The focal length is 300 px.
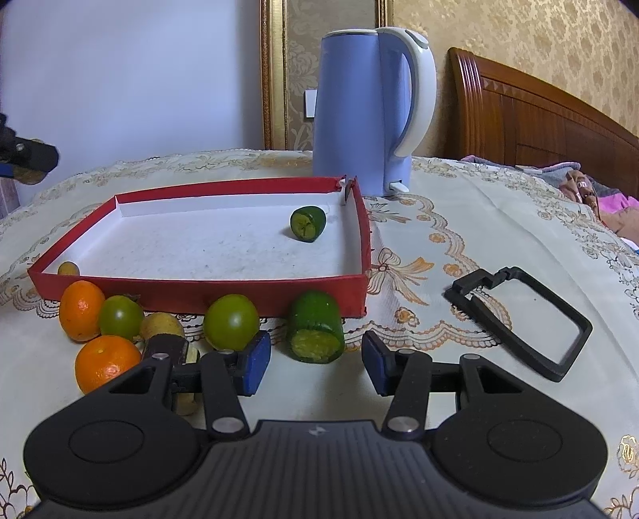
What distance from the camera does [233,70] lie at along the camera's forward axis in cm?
80.2

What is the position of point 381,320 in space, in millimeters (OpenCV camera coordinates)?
(44, 37, 196)

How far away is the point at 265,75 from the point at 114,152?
0.630 meters

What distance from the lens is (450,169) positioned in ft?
1.738

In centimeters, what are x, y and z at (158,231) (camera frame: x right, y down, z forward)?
(-18.0, -4.0, 30.6)

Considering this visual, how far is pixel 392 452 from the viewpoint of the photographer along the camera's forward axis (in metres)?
0.047

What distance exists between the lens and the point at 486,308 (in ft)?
0.617

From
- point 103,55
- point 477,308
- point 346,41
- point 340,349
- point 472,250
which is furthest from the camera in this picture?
point 103,55

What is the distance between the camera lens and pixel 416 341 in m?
0.178

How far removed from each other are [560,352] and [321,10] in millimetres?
988

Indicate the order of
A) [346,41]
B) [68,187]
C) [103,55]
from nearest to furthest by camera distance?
[346,41], [68,187], [103,55]

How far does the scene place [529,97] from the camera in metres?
0.806

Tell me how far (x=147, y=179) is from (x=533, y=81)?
4.516 feet

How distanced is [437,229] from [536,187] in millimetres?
412

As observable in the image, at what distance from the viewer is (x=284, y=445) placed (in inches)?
1.98

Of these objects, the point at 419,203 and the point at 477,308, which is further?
the point at 419,203

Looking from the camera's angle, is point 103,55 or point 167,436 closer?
point 167,436

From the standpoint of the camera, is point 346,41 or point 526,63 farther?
point 526,63

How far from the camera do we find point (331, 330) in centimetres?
15.6

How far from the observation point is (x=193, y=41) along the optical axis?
0.721m

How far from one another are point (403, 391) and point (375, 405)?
8.3 cm

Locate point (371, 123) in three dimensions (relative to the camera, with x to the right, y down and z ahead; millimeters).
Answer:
(69, -179, 341)

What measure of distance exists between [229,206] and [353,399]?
10.79 inches
